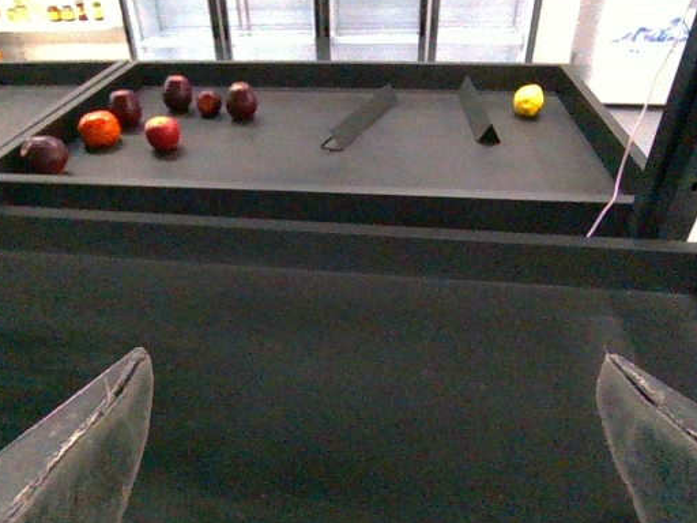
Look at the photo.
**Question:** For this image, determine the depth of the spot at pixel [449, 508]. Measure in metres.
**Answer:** Approx. 0.512 metres.

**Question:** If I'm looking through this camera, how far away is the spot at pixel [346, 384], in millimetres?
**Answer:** Approx. 635 millimetres.

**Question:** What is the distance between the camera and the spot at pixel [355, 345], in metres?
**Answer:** Approx. 0.688 metres.

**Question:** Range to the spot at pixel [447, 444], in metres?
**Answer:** Approx. 0.570 metres.

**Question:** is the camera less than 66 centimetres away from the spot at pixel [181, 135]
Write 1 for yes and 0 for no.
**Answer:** 0

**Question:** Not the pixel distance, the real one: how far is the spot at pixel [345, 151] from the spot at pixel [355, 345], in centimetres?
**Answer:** Approx. 58.0 centimetres.

